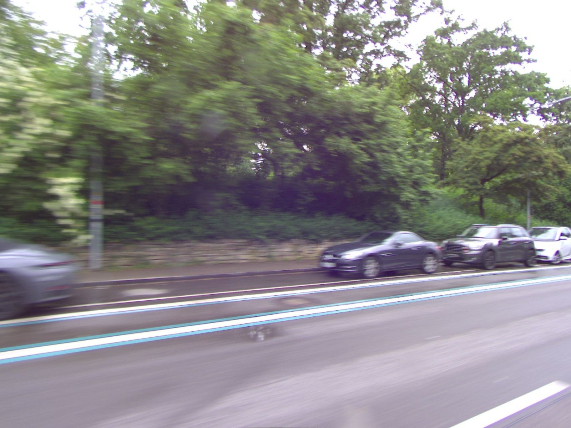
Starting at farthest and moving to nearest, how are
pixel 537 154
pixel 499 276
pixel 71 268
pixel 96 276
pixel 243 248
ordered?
pixel 537 154, pixel 243 248, pixel 499 276, pixel 96 276, pixel 71 268

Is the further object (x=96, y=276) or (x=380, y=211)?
(x=380, y=211)

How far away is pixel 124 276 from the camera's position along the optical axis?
8402 mm

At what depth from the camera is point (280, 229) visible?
42.5 feet

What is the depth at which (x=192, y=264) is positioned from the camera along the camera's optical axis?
1035 cm

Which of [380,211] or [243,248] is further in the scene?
[380,211]

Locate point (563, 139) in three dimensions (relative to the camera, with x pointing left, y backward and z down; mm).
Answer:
(-21283, -27317, -5499)

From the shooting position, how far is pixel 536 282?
29.2ft

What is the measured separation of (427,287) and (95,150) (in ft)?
29.6

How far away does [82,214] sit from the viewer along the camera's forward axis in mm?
9832

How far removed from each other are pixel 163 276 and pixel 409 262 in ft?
23.0

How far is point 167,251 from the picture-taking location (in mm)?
10897

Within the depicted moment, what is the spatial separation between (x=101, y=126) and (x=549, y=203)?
28.4 m

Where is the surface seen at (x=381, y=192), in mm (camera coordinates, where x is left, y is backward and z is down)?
(-4354, -16053, -921)

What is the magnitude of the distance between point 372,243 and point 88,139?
7870 mm

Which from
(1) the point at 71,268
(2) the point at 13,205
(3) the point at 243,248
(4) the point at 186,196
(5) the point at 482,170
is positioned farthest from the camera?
(5) the point at 482,170

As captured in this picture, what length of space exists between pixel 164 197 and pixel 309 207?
649 centimetres

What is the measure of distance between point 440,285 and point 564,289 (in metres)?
2.73

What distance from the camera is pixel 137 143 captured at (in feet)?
29.6

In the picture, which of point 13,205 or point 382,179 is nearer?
point 13,205

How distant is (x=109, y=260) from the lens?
33.0ft

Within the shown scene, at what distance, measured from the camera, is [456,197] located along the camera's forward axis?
23.8m

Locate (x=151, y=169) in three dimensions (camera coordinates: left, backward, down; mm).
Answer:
(3785, -9848, -1194)
